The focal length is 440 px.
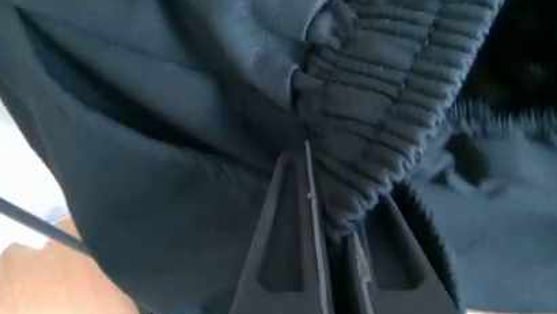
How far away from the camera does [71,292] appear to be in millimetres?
1243

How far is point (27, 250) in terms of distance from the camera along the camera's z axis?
1.311m

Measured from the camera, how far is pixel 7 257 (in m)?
1.307

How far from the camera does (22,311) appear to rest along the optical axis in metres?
1.228

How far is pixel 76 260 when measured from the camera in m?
1.278

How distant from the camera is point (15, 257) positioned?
1.305m

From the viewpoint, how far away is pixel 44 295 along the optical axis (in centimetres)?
124.6
